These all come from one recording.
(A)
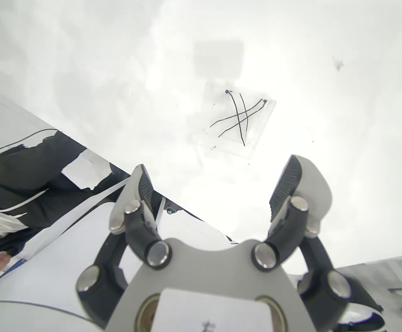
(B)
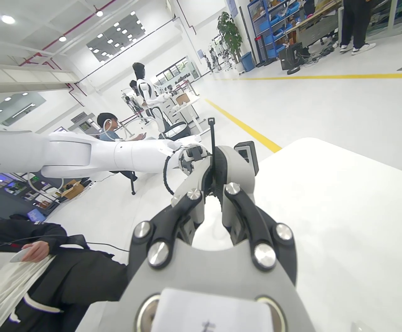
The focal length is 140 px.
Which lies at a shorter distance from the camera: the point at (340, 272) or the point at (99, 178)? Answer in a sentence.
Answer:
The point at (340, 272) is closest.
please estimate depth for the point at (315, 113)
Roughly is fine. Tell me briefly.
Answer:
About 167 cm.
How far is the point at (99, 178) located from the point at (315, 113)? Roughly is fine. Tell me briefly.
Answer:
486 cm
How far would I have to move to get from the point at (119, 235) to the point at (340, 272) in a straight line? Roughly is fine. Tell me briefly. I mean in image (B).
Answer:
Straight line: 211 cm.
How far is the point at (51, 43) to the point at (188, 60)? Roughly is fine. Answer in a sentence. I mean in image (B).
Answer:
That's roughly 420 cm.
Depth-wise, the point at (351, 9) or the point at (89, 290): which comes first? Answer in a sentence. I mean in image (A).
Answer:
It's the point at (89, 290).
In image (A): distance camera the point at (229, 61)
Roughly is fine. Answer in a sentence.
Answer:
It's about 19 cm away.
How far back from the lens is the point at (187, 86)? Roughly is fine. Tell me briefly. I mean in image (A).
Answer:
Close to 22 cm.
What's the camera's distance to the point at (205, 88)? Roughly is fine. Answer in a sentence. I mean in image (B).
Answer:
It's roughly 558 cm from the lens.
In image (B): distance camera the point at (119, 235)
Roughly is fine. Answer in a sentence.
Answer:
It's roughly 168 cm from the lens.
